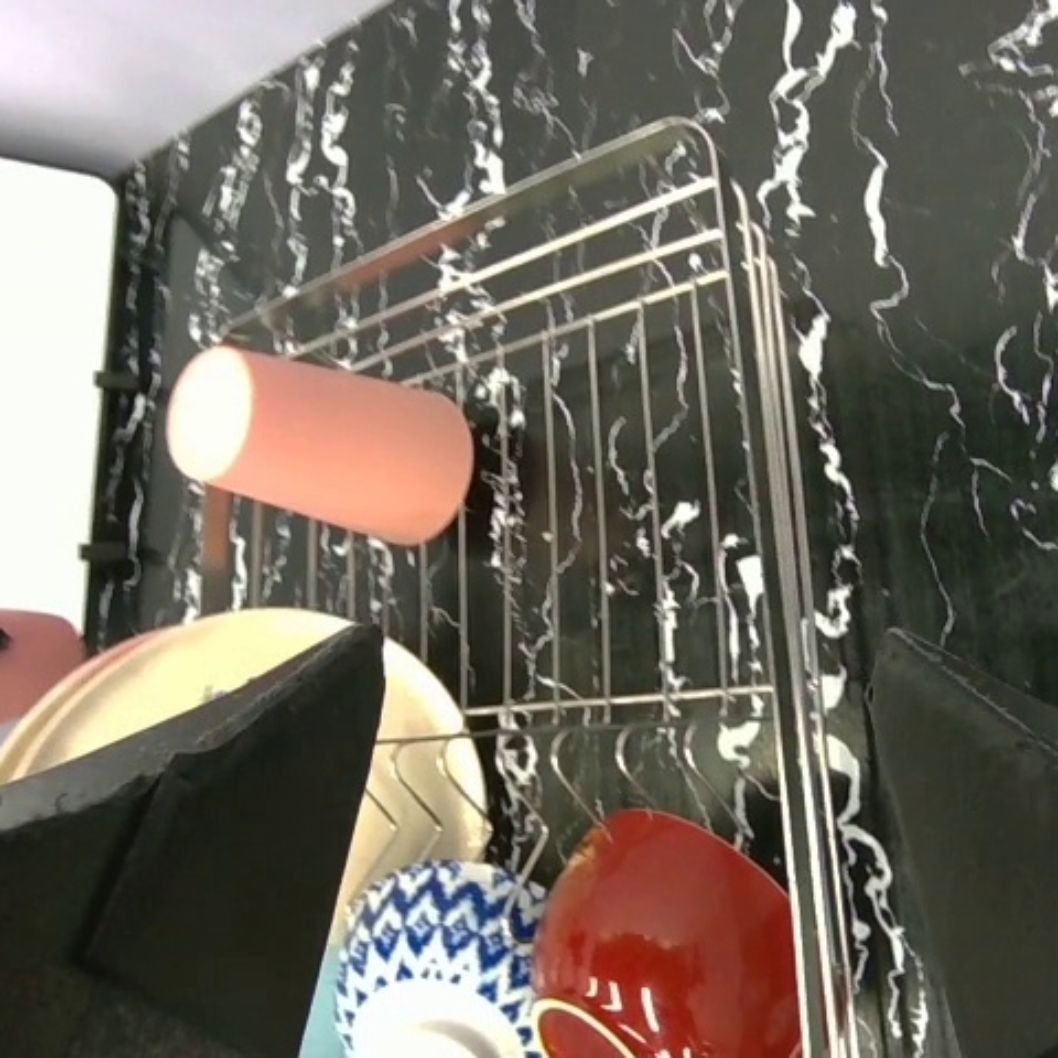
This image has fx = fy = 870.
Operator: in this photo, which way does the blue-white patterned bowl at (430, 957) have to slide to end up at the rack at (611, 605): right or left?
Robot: right
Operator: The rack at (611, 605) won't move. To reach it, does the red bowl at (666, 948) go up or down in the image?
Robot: up
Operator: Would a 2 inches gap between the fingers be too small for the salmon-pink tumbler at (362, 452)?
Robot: yes
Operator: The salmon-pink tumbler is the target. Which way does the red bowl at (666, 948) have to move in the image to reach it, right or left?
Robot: left
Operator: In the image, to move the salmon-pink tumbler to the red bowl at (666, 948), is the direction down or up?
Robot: down
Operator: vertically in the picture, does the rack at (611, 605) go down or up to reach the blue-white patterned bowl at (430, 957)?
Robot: down
